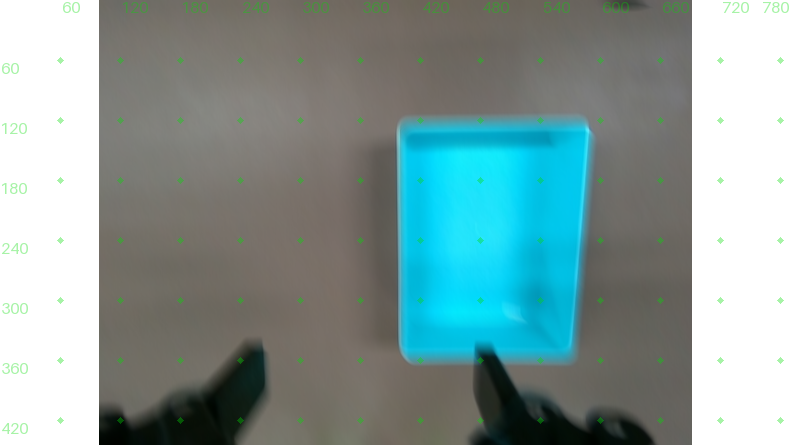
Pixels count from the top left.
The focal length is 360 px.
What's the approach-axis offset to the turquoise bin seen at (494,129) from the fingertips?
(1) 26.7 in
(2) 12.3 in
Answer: (2) 12.3 in
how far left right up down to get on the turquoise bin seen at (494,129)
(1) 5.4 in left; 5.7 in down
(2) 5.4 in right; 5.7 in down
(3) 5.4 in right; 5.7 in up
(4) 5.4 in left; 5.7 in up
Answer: (3) 5.4 in right; 5.7 in up
